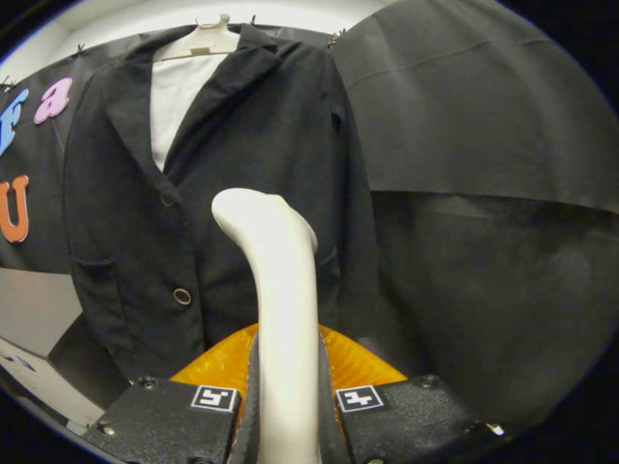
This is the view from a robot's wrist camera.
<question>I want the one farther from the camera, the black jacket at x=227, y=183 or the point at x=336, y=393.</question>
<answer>The black jacket at x=227, y=183.</answer>
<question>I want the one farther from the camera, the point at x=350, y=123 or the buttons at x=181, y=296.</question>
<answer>The point at x=350, y=123.</answer>
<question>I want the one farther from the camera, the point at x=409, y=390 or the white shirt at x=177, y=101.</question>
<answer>The white shirt at x=177, y=101.</answer>
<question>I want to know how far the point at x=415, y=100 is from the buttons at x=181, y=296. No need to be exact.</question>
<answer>Around 64 cm.</answer>
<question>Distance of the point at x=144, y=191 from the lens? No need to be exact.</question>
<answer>Around 22 cm.</answer>
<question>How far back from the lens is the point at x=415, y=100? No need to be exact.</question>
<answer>Around 45 cm.</answer>
